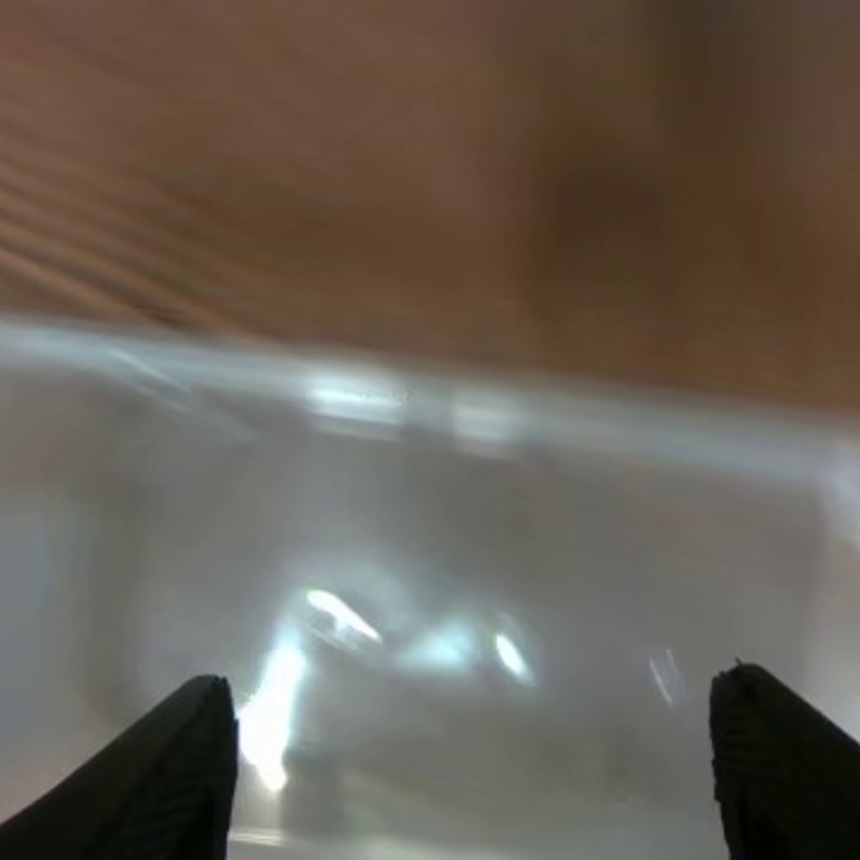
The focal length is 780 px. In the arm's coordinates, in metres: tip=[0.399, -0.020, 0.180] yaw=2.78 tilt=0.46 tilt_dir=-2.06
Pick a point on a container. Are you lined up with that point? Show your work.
Container: at (467, 560)
Going straight down, the gripper lands at: (466, 522)
Error right in the picture ~ 0.001 m
Error up in the picture ~ -0.014 m
Picture right, in the arm's axes = (cos(yaw), sin(yaw)) = (cos(2.78), sin(2.78)) = (-0.935, 0.354)
Picture up, in the arm's axes = (-sin(yaw), cos(yaw)) = (-0.354, -0.935)
Move = error right * picture right + error up * picture up = 0.001 * (-0.935, 0.354) + (-0.014) * (-0.354, -0.935) = (0.004, 0.013) m
Target = tip + move = (0.399, -0.020) + (0.004, 0.013) = (0.403, -0.007) m
Length of the move = sqrt(0.004**2 + 0.013**2) = 0.014 m
Lined up (within 0.02 m)? 0.014 < 0.02, so yes
